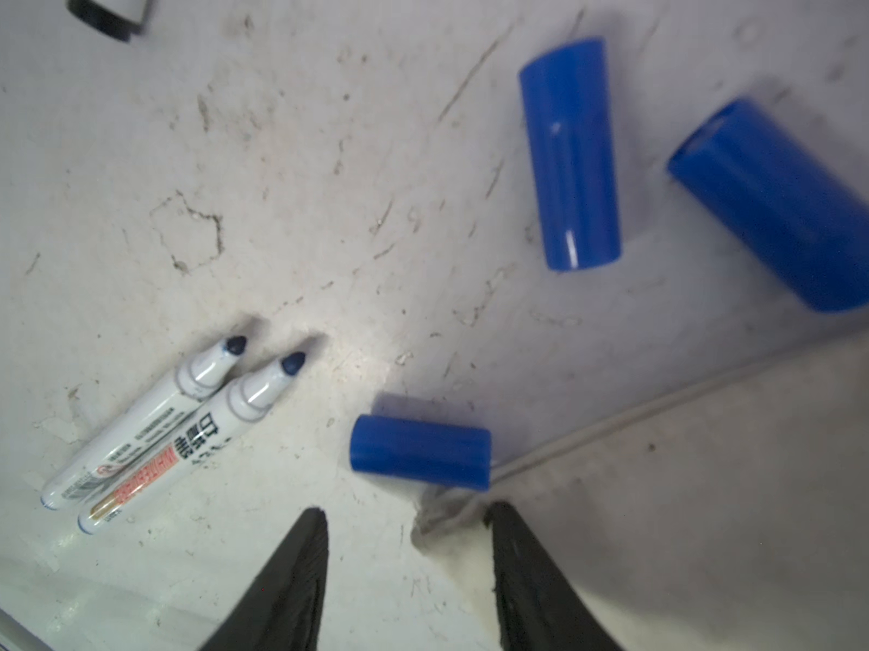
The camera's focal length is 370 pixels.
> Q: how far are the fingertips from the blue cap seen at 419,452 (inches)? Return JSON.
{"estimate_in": 0.8}
